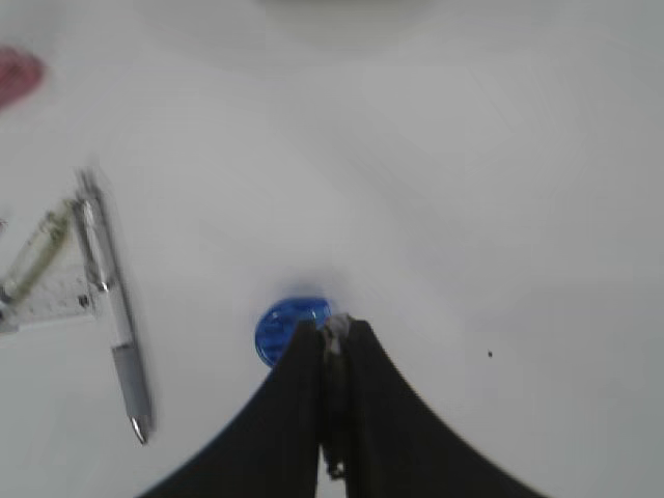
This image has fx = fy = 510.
Could you estimate how far pixel x=182, y=367 is from the camera (m)? A rough figure will do. Format: JSON
=> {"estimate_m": 0.29}
Tell me how far into the scene pixel x=14, y=405 sits, measured from the camera. Answer in m. A rough figure will do. Format: JSON
=> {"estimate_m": 0.30}
If I'm looking through this camera, how far away is pixel x=613, y=220 (m)? A rough figure will do. Format: JSON
=> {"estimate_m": 0.26}
Work out how far pixel x=588, y=57 is from pixel x=226, y=173. Answer in m. A rough figure will do. Format: JSON
=> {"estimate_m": 0.19}
what is distance of pixel x=226, y=173 to the camera
Answer in m. A rough figure will do. Format: JSON
=> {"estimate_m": 0.28}
